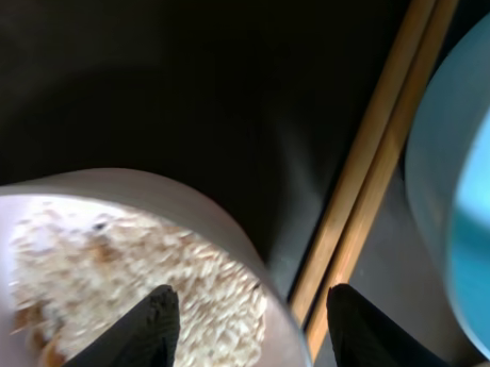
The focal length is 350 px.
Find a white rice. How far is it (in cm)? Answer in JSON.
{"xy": [92, 266], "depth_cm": 12.0}
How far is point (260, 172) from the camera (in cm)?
11.7
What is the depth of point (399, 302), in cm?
13.8
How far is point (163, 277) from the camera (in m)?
0.118
